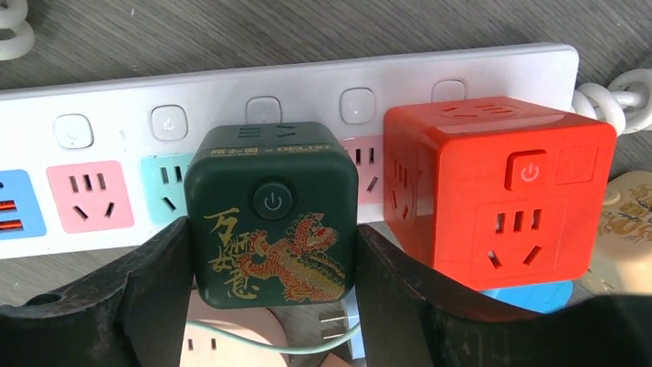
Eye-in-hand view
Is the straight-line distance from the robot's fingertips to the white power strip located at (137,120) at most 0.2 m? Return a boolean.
True
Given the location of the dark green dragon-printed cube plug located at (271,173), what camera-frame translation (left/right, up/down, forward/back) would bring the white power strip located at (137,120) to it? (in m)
right 0.060; down 0.025; back 0.048
